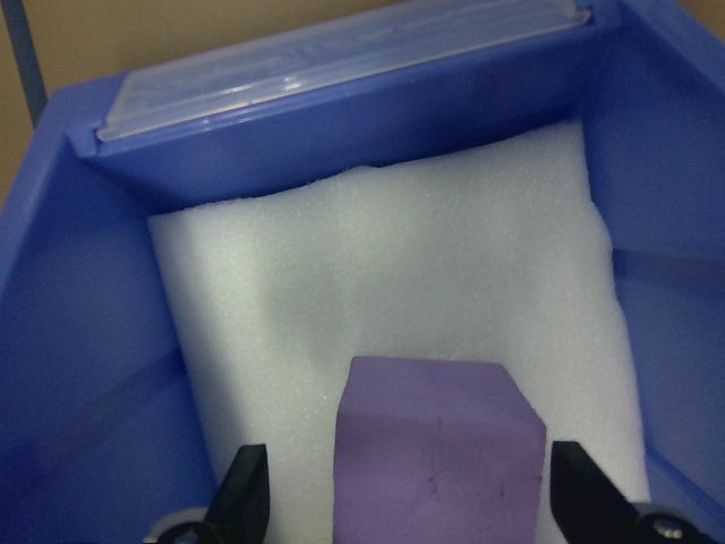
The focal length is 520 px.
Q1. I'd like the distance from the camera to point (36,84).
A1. around 22.5 cm

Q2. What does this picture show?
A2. A purple block sits between two dark gripper fingers above a blue bin lined with white foam.

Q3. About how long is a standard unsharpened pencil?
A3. About 19 centimetres

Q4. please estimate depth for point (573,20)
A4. around 15.8 cm

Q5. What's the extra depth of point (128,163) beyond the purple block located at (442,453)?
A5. around 2.6 cm

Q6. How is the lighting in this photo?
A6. Rather dim, with soft shadows

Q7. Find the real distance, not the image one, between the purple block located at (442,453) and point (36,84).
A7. around 22.4 cm

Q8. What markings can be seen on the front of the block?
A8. Small dark scuffs or specks

